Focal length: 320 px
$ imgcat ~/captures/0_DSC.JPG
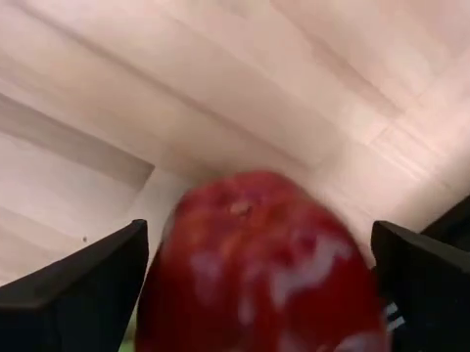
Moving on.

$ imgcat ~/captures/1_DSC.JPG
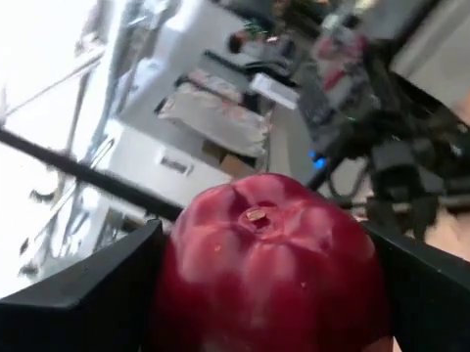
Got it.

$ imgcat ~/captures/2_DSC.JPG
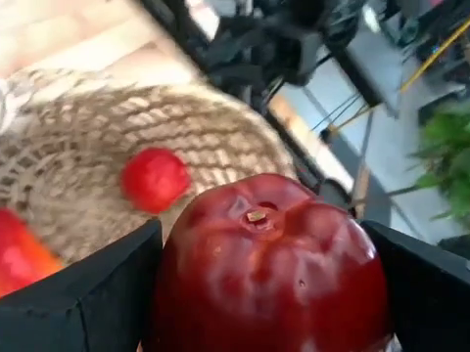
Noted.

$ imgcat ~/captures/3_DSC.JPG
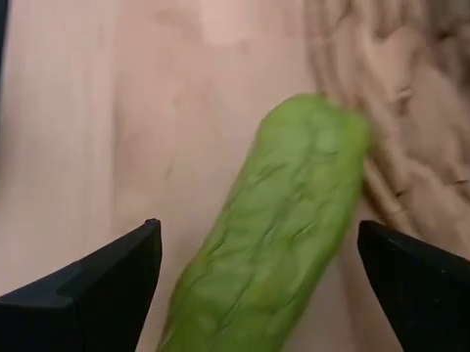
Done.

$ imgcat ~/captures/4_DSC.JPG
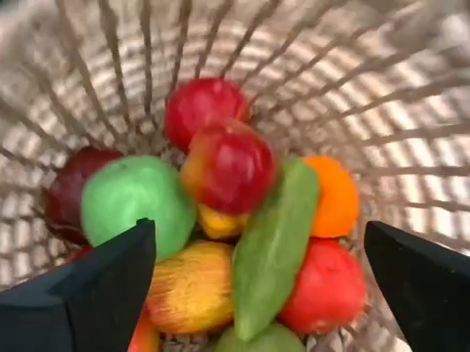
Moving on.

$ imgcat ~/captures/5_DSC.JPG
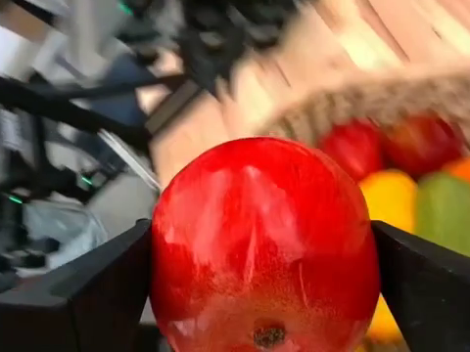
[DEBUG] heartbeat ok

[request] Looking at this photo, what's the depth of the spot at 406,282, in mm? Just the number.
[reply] 84
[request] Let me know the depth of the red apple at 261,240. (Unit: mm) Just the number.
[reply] 79
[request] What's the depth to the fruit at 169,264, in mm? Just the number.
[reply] 87
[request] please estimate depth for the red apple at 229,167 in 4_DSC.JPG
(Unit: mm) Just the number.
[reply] 187
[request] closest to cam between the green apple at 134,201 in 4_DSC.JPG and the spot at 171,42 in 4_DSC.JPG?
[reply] green apple at 134,201 in 4_DSC.JPG
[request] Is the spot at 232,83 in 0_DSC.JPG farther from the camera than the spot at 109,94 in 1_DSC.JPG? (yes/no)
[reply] no
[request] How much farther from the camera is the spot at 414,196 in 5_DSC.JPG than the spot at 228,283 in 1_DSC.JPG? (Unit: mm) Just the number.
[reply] 200
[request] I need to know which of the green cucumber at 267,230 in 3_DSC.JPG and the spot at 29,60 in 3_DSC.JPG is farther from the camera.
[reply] spot at 29,60 in 3_DSC.JPG
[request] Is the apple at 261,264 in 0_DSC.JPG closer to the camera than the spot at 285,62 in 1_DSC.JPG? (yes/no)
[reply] yes
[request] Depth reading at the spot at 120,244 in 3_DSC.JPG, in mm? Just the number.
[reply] 84
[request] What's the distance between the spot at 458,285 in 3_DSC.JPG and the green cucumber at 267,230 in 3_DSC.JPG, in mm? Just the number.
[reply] 48
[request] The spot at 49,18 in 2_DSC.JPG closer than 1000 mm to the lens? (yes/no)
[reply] yes
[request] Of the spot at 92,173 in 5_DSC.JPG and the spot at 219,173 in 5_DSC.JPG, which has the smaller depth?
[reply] spot at 219,173 in 5_DSC.JPG
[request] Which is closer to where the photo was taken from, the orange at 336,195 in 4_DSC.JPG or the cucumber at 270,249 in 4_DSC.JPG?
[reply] cucumber
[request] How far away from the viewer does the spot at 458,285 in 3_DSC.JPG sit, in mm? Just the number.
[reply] 65
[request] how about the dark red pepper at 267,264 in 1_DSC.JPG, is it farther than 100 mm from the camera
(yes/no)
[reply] no
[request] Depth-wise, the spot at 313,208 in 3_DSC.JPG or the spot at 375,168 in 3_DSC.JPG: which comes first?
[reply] spot at 313,208 in 3_DSC.JPG
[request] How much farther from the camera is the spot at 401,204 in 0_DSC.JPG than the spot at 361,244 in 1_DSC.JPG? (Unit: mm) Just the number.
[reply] 54
